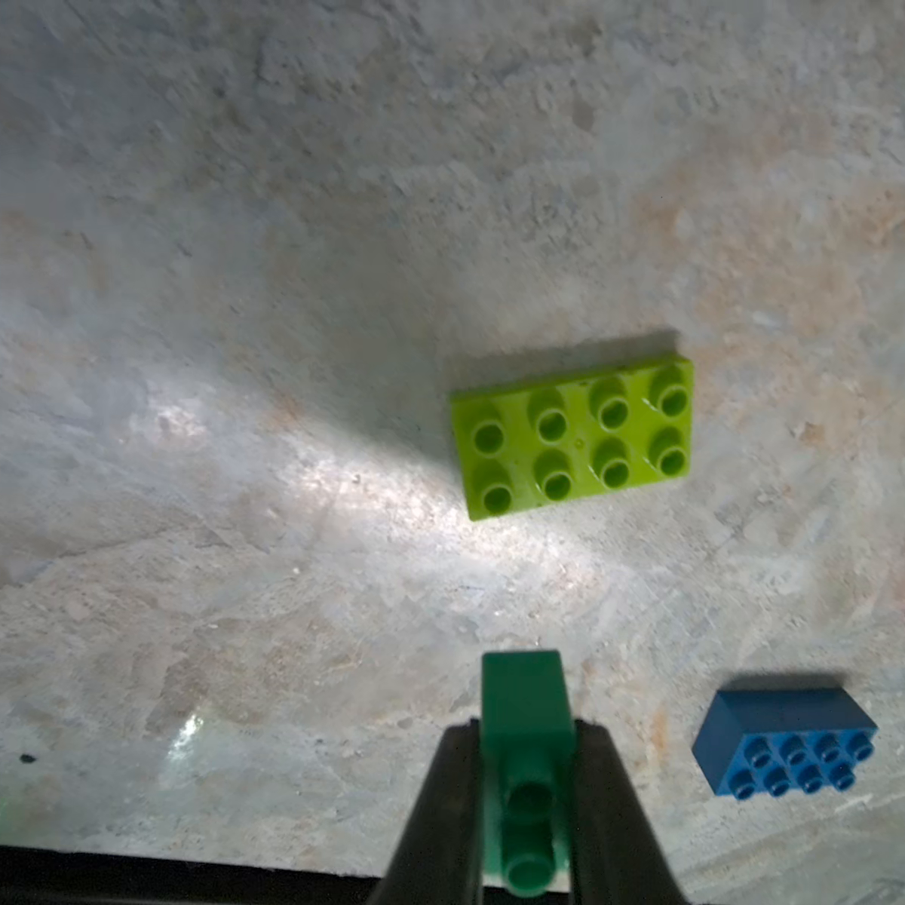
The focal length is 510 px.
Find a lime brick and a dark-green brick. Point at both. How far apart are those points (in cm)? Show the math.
Lime brick: pixel (575, 438), depth: about 13.2 cm
Dark-green brick: pixel (524, 693), depth: about 8.7 cm
Offset across the image: about 4.5 cm
Depth offset = 13.2 - 8.7 = 4.5 cm
Total distance = sqrt(offset across the image^2 + depth offset^2) = sqrt(4.5^2 + 4.5^2) = 6.4 cm
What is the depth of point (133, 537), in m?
0.128
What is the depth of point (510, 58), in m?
0.106
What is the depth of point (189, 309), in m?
0.111
